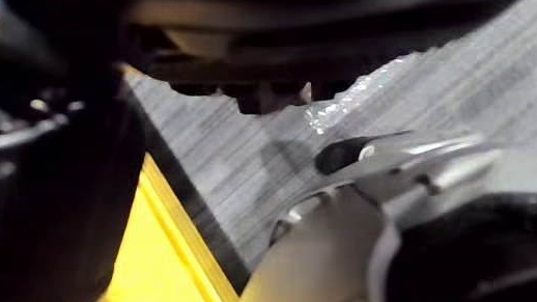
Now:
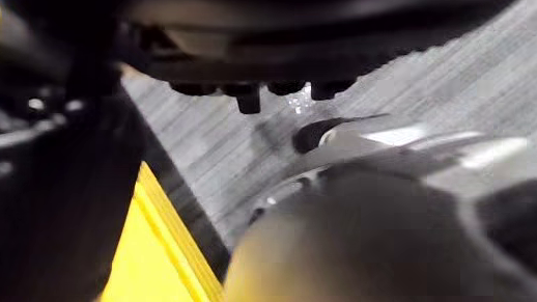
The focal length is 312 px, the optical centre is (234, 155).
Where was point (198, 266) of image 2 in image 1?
[225, 293]
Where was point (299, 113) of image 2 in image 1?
[320, 134]
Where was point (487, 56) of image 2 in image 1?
[512, 70]
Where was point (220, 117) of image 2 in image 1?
[241, 141]
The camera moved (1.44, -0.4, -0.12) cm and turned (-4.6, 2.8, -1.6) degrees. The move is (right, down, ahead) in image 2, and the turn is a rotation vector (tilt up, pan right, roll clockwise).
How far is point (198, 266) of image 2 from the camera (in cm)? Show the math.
Match in image 1: (225, 293)
Lens distortion: small
Corrected for the turn = (225, 293) rotated by (4.6, -2.8, 1.6) degrees = (207, 264)
Disparity in x = 207 - 198 = 9 px, too small to triangulate
Depth: about 48.8 cm
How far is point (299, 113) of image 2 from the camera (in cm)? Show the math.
Match in image 1: (320, 134)
Lens distortion: small
Corrected for the turn = (320, 134) rotated by (4.6, -2.8, 1.6) degrees = (305, 111)
Disparity in x = 305 - 299 = 6 px, too small to triangulate
Depth: about 63.1 cm
